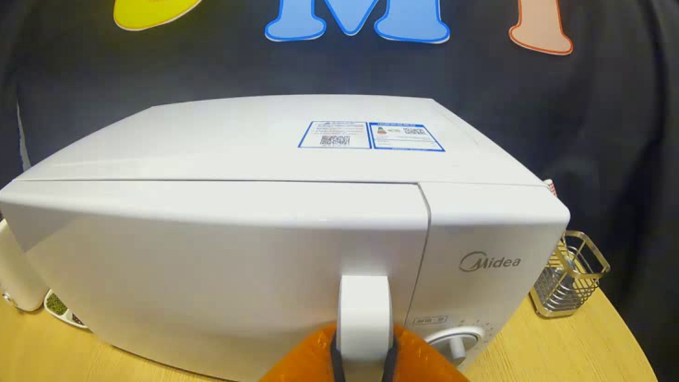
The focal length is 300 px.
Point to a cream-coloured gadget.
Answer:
(4, 262)

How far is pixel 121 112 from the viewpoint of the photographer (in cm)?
53.8

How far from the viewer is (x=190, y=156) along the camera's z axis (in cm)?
15.3

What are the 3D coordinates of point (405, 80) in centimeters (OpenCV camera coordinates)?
(11.6, -23.3, 51.0)

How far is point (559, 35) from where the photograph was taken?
410 mm

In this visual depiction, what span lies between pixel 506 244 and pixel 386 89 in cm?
47.6

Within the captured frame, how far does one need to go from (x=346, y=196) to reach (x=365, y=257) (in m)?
0.028

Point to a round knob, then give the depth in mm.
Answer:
(456, 345), 138 mm

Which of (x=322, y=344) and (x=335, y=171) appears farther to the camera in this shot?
(x=335, y=171)

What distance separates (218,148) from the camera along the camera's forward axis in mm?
163

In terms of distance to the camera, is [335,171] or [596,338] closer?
[335,171]

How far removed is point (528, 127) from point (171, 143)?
60.1 centimetres

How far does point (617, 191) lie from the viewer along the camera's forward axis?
1.510 ft

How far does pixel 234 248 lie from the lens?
114 millimetres

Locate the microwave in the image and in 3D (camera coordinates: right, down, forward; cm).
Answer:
(227, 271), at (-4.9, 3.9, 12.1)

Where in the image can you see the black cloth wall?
(651, 142)

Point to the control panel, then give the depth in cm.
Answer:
(494, 271), 11.7 cm

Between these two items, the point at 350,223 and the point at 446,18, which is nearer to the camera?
the point at 350,223

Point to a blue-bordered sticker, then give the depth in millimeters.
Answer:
[378, 135], 183 millimeters

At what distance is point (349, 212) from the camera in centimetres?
10.6

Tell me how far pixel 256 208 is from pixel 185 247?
0.042 metres

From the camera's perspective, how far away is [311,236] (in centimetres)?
10.9

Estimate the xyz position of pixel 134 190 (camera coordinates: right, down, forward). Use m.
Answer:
(-0.097, -0.002, 0.119)
